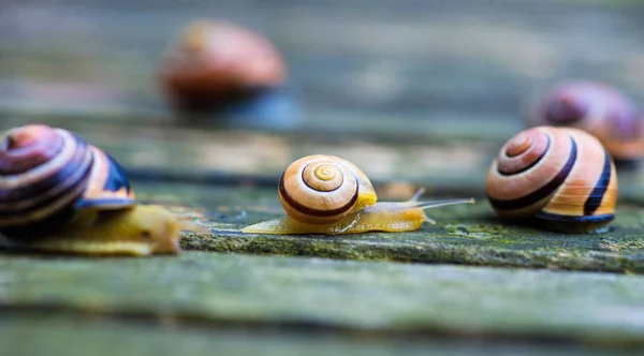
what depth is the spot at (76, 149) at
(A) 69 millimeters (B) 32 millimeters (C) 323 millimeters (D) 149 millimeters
(D)
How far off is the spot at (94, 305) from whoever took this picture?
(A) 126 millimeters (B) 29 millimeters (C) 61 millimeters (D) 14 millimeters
(A)
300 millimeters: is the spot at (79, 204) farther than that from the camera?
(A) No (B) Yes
(A)
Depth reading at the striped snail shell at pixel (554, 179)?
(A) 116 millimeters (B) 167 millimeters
(B)
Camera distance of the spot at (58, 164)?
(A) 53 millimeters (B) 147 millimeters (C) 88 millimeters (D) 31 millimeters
(B)
